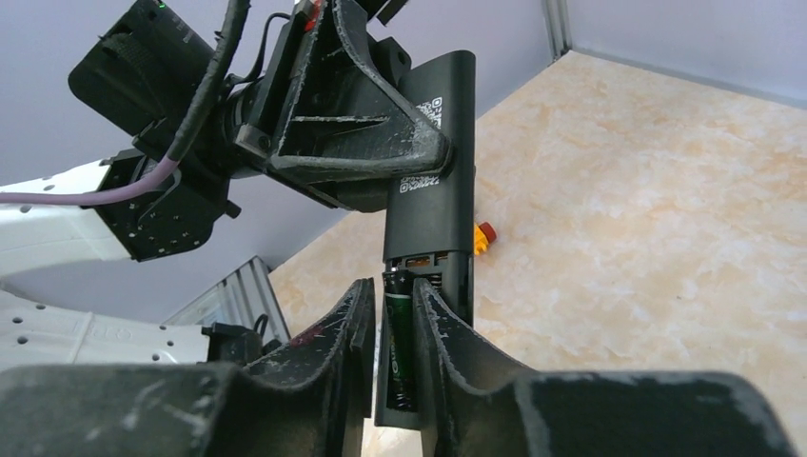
### What is the Euclidean distance from the gripper fingertips to the dark green battery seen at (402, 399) in mm? Number only.
39

